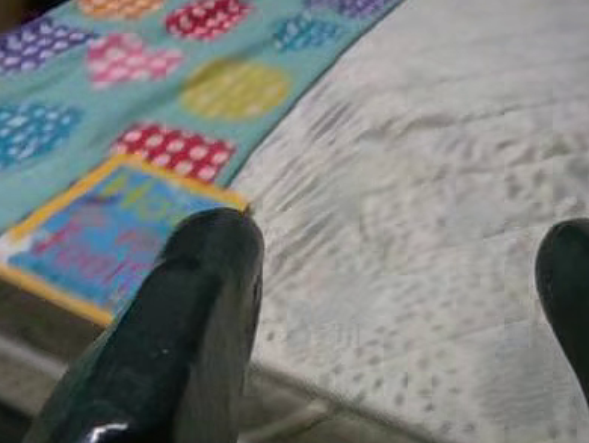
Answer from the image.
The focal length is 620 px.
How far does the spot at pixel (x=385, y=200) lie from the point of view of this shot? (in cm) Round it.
around 63 centimetres
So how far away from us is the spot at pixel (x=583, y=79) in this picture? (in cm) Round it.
around 81 centimetres
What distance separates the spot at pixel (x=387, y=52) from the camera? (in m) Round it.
around 0.87 metres
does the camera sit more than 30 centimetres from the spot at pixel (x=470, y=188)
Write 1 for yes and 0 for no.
1
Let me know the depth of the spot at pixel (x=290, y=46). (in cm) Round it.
around 87 centimetres
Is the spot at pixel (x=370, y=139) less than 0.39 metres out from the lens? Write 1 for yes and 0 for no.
0
